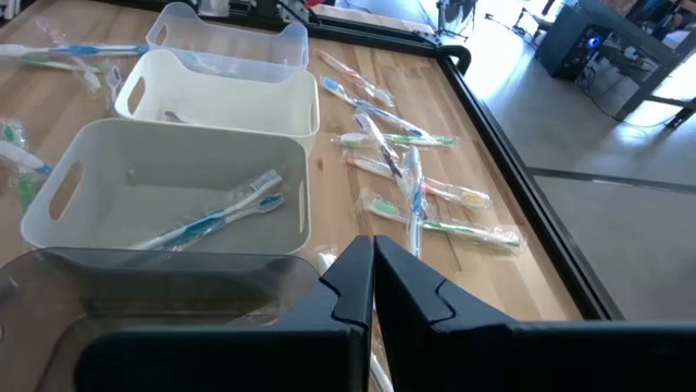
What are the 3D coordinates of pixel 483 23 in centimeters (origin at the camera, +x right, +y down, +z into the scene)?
(145.7, -179.3, 374.0)

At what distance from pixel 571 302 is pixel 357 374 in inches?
17.55

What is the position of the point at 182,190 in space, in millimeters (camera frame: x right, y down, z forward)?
(-172, -2, 371)

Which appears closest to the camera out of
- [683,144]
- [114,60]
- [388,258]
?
[388,258]

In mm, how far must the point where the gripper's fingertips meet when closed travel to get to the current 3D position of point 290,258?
158

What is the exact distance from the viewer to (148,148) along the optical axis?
339 millimetres

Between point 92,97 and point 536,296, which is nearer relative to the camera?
point 536,296

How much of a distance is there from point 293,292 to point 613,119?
3462 millimetres

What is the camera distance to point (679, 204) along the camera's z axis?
2183 mm

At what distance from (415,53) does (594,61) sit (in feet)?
10.57

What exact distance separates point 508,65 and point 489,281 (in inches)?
129.70

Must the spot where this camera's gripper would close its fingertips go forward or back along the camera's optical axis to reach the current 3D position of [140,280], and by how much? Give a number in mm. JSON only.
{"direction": "forward", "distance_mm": 150}

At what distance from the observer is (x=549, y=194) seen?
196.3 cm

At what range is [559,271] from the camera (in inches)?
16.34

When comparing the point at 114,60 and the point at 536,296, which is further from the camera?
the point at 114,60

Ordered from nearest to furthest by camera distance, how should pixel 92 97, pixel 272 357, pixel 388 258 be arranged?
1. pixel 272 357
2. pixel 388 258
3. pixel 92 97

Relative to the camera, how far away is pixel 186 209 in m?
0.36

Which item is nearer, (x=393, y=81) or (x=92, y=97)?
(x=92, y=97)

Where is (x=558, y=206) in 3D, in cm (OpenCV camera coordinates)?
(114.6, 7.6, 190.2)

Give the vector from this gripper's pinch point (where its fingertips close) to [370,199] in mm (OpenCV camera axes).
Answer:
(18, -9, 321)

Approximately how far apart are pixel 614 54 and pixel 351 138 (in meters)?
3.49

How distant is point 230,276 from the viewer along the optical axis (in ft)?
0.87

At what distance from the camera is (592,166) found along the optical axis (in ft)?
7.43

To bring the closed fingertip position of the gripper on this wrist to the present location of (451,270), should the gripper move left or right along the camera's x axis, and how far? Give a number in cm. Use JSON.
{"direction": "right", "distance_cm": 10.4}

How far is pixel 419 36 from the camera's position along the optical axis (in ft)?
2.57

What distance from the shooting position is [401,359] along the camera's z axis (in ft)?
0.26

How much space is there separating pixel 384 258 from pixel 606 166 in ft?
9.18
